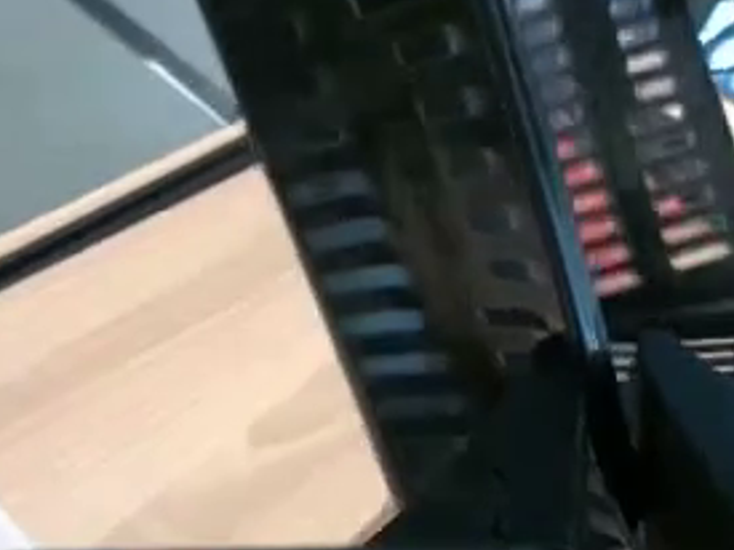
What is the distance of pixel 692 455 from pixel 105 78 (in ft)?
6.36

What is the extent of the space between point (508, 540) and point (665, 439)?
2.5cm

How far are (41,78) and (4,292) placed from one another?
1523 mm

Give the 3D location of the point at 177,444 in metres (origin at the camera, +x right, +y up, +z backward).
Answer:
(-0.081, -0.075, -0.409)

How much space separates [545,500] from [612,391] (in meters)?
0.03

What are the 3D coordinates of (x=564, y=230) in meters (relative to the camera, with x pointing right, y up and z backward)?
(0.024, 0.005, -0.100)

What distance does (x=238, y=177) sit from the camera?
1.758 feet

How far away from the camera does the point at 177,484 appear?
0.40 m

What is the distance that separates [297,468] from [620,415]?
13.28 inches

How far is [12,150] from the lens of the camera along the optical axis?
5.544 ft

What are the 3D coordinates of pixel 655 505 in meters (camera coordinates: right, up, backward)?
(0.027, -0.022, -0.079)

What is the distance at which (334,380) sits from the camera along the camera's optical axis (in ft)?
1.49

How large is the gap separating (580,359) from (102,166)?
170.7 centimetres

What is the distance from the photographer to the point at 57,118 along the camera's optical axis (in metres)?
1.77

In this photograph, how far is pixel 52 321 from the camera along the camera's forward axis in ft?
1.44

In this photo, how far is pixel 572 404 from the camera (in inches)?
3.30

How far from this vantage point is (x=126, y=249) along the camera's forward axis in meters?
0.48

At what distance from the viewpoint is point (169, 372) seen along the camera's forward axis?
434 mm
